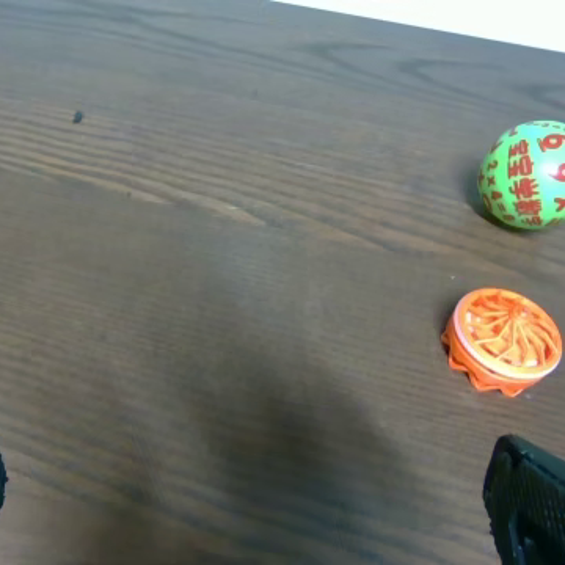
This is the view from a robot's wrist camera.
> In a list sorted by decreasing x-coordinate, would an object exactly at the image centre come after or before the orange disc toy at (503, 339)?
after
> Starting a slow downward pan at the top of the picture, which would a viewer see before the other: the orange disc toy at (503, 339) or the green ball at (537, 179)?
the green ball
